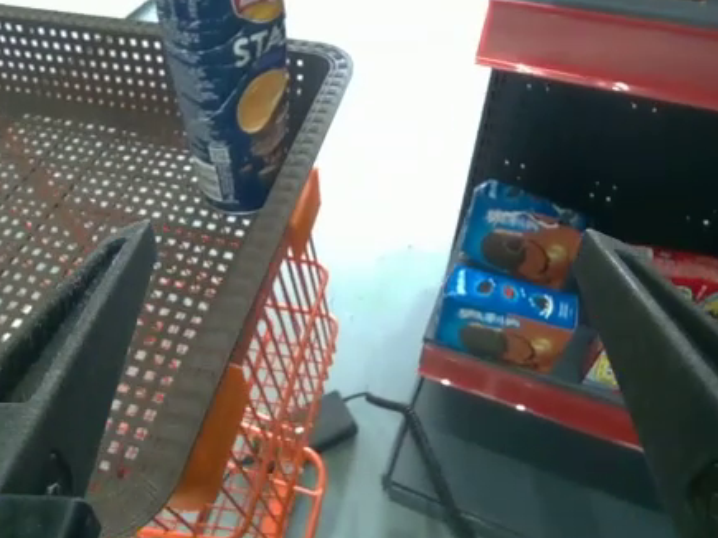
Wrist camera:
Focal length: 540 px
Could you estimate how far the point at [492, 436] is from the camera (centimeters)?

107.2

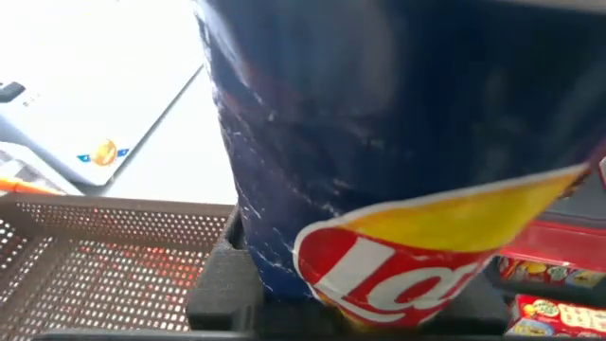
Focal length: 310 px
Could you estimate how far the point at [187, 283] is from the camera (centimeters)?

41.9

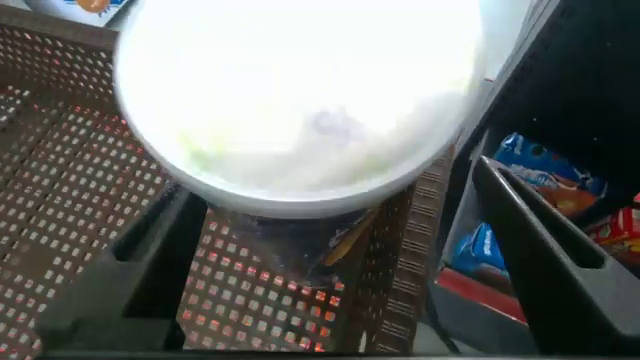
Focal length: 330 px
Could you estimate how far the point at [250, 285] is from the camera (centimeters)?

24.6

